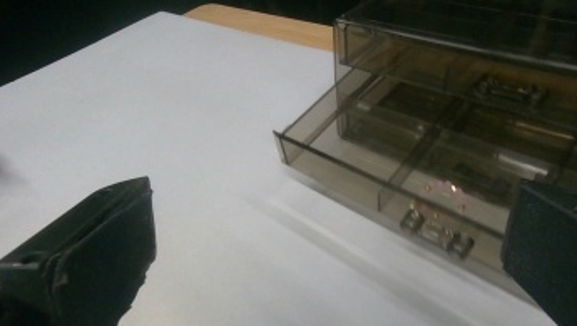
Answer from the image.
Please report the distance between the lens and the small metal handle near <439, 229>. Report lengths in centimeters. The small metal handle near <439, 229> sits about 18.4 cm away.
I'd like to know how much farther pixel <219, 61> is than pixel <413, 231> from where the camera is. Report lengths in centimeters. About 26.3 cm further away.
Where along the depth axis is pixel <184, 96>, counting from the camera in centimeters? Roughly 40.5 cm from the viewpoint.
Which of these two is further from the camera: pixel <226, 159>, pixel <546, 71>? The more distant is pixel <226, 159>.
